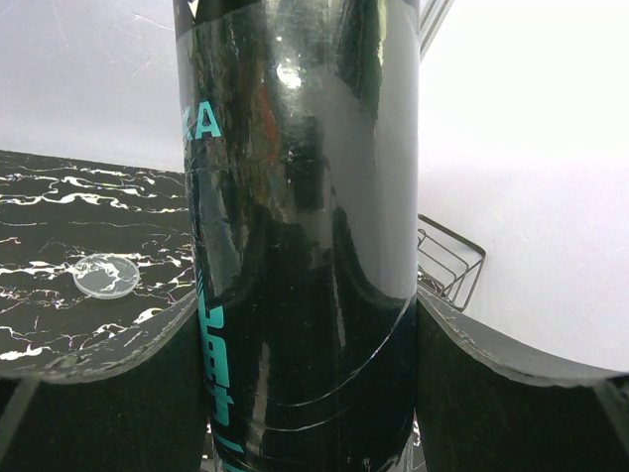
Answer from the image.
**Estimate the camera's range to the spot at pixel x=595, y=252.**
The depth is 20.7 in.

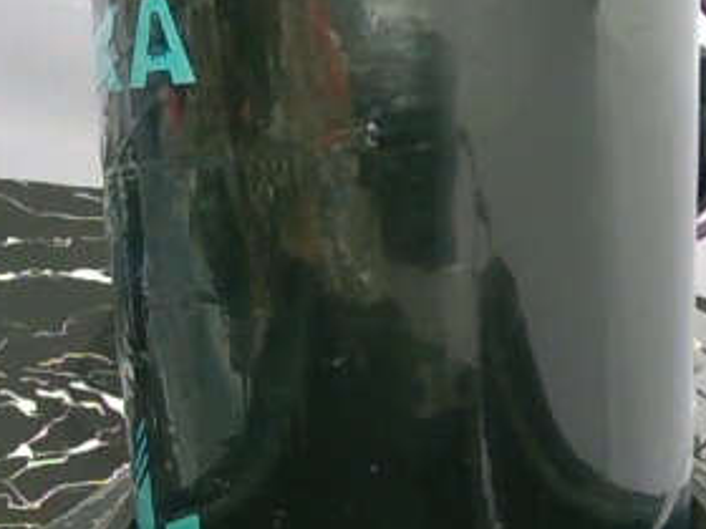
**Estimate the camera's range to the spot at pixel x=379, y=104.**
The depth is 3.5 in.

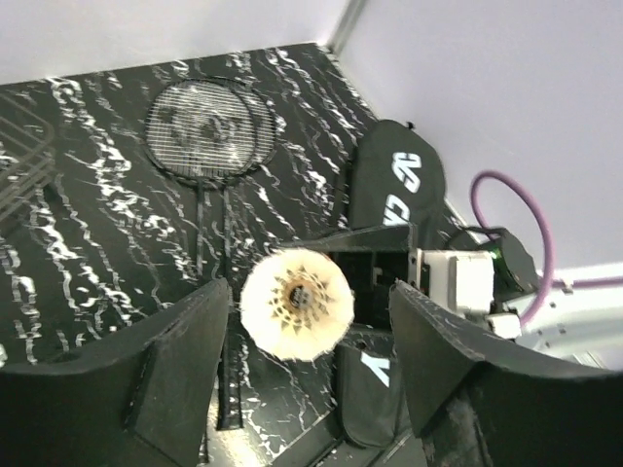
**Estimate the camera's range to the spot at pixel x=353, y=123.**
The depth is 34.3 in.

